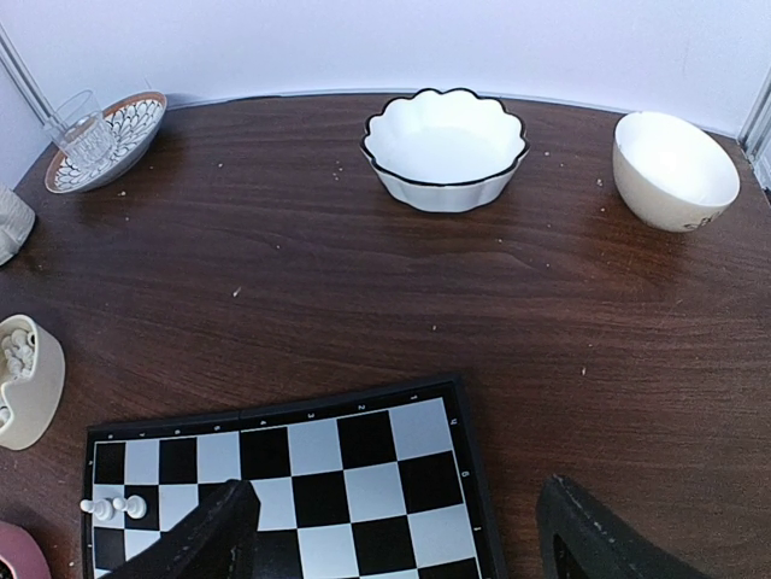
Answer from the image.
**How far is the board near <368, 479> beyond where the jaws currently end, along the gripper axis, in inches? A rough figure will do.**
Approximately 4 inches.

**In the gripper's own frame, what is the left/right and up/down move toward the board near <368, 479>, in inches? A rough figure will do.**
To line the gripper up with the board near <368, 479> in its own frame, it should move 1 inch left and 4 inches down.

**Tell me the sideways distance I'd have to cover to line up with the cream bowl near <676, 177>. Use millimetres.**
I'd say 261 millimetres right.

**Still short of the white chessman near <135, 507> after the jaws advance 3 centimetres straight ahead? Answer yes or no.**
Yes

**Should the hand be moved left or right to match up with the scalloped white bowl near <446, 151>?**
Should be right.

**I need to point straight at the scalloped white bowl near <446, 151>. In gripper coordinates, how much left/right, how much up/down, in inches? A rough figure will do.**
It's 2 inches right and 2 inches up in the gripper's frame.

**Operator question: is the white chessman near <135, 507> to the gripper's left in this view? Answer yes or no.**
Yes

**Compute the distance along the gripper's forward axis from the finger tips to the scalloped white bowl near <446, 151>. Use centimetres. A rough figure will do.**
Something like 32 centimetres.

